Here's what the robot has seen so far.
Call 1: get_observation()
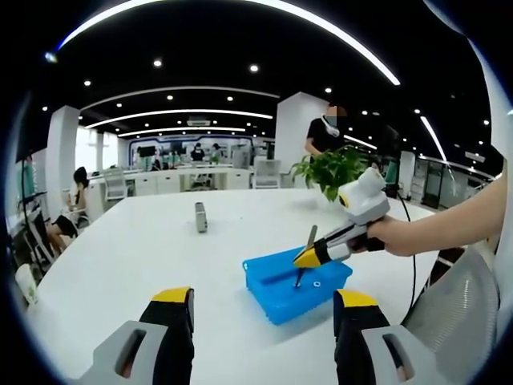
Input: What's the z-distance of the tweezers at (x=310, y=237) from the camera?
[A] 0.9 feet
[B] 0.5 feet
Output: A
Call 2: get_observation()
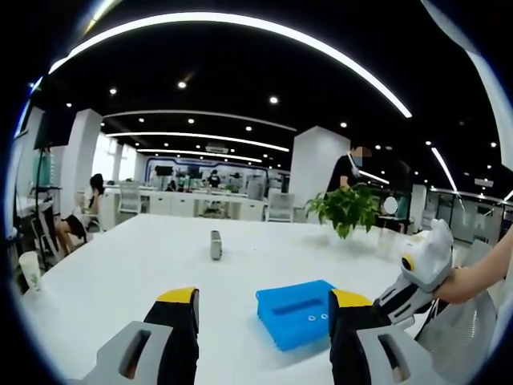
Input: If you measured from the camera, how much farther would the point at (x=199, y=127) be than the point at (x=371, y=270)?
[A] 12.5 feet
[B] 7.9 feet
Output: A
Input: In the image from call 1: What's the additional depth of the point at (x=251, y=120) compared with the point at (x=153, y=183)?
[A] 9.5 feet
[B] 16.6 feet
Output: A
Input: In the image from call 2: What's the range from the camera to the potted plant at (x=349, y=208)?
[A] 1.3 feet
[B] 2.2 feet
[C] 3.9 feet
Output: B
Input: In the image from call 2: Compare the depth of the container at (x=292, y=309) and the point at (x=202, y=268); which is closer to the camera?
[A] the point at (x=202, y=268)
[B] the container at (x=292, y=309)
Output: B
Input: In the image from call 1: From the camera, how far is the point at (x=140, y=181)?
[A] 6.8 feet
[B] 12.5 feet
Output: A
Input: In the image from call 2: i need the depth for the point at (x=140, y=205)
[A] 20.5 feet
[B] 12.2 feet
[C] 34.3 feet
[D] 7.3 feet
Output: D
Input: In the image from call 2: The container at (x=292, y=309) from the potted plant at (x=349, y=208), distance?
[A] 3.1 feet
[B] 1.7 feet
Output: B
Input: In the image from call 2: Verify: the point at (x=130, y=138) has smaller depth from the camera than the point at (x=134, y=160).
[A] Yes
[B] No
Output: A
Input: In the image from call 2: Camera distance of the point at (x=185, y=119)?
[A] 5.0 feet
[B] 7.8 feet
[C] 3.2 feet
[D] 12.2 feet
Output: D
